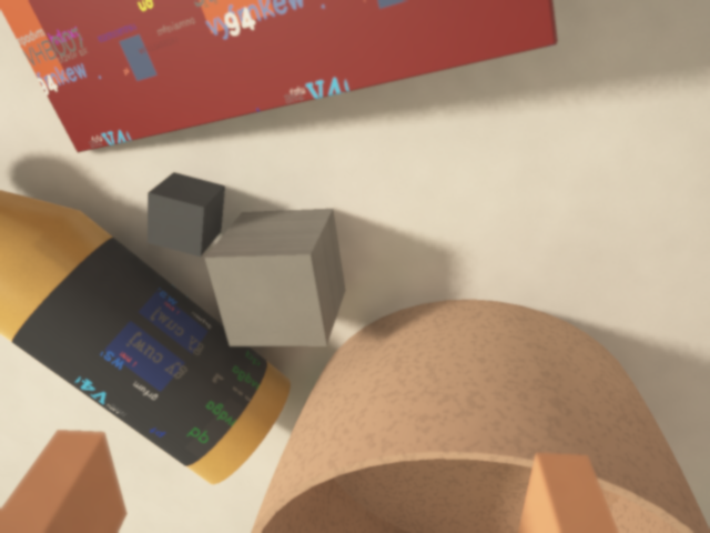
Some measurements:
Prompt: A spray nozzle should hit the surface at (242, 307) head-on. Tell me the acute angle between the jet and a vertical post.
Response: approx. 0 degrees

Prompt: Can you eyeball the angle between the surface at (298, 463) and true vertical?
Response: approx. 1 degree

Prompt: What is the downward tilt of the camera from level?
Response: approx. 58 degrees

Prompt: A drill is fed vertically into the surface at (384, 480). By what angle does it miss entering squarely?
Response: approx. 0 degrees

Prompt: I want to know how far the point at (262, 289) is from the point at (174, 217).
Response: approx. 49 millimeters

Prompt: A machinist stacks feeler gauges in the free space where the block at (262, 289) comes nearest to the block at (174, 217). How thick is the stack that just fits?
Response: approx. 9 millimeters

